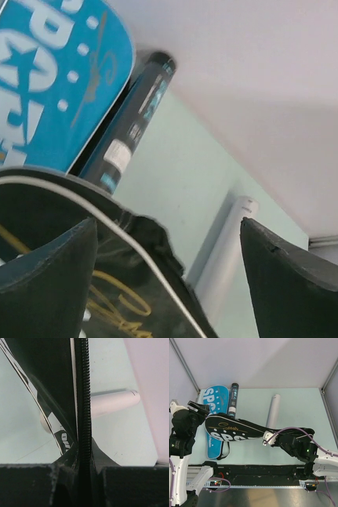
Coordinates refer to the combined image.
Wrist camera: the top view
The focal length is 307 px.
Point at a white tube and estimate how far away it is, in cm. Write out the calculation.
Pixel: (221, 251)
Edge pixels: (211, 254), (237, 263)
Size in pixels = √((237 - 211)² + (263 - 254)²) = 28 px
Real size ≈ 6.2 cm
Depth = focal length × real size / size in pixels = 307 × 6.2 / 28 = 68.0 cm
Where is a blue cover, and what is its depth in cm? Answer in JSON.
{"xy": [20, 87], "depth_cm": 45.2}
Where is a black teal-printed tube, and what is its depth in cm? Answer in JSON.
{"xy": [132, 125], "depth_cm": 54.8}
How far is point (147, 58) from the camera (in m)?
0.68
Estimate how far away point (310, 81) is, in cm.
62.1
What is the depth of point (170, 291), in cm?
25.0
